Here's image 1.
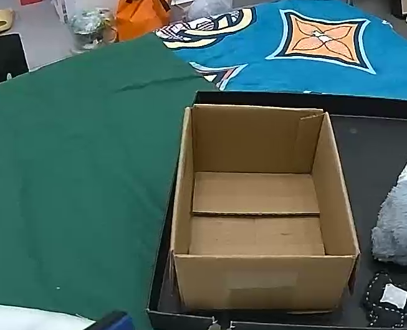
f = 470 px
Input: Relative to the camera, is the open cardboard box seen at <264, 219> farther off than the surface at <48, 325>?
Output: Yes
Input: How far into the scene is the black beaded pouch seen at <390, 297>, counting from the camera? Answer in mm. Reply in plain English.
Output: The z-distance from the camera to the black beaded pouch seen at <390, 297> is 371 mm.
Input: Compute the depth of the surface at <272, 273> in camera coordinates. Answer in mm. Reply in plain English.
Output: Looking through the camera, the surface at <272, 273> is about 335 mm away.
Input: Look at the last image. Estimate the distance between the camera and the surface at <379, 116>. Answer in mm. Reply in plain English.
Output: Along the camera's viewing axis, the surface at <379, 116> is 569 mm out.
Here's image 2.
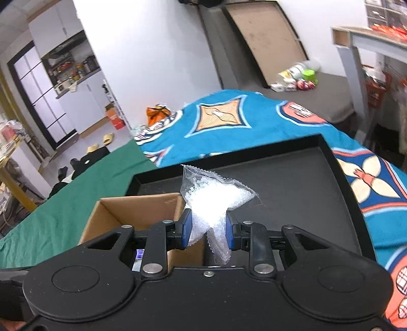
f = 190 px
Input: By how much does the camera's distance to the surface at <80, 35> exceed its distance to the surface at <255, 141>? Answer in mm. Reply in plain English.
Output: Seen from the camera, the surface at <80, 35> lies further off than the surface at <255, 141> by about 1161 mm.
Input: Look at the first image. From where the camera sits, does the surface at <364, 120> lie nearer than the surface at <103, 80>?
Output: Yes
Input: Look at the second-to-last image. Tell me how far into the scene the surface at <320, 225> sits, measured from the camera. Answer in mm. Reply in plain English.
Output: Along the camera's viewing axis, the surface at <320, 225> is 445 mm out.
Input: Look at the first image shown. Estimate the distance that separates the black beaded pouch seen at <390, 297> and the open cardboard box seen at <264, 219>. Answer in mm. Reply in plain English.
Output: Taking depth into account, the black beaded pouch seen at <390, 297> and the open cardboard box seen at <264, 219> are 145 mm apart.
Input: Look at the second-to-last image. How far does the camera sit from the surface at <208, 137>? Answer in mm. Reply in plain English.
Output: The surface at <208, 137> appears at a camera distance of 476 mm.
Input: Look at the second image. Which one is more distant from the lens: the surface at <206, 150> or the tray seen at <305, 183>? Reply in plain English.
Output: Seen from the camera, of the surface at <206, 150> and the tray seen at <305, 183> the further one is the surface at <206, 150>.
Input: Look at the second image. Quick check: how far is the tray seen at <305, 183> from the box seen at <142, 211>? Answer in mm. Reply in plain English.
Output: The real-world distance between the tray seen at <305, 183> and the box seen at <142, 211> is approximately 243 mm.
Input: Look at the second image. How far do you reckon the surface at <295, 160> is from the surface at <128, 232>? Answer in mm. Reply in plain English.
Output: As the crow flies, the surface at <295, 160> to the surface at <128, 232> is 293 mm.
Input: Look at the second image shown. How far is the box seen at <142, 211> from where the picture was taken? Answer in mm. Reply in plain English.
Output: In camera coordinates, the box seen at <142, 211> has a depth of 242 mm.
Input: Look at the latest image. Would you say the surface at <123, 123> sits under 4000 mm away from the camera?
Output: Yes
